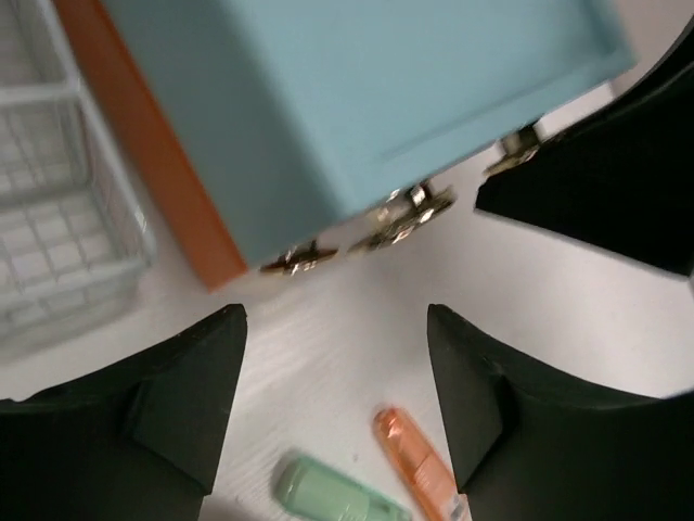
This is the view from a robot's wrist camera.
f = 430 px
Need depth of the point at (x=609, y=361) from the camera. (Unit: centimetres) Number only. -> 37.0
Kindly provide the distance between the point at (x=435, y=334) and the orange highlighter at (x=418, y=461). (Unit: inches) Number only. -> 5.8
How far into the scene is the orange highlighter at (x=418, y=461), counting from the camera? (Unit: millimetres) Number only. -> 248
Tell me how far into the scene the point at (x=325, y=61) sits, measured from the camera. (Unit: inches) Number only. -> 3.9
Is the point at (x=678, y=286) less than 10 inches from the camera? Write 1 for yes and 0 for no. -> 0
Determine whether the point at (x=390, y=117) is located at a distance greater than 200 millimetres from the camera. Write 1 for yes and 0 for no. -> 0
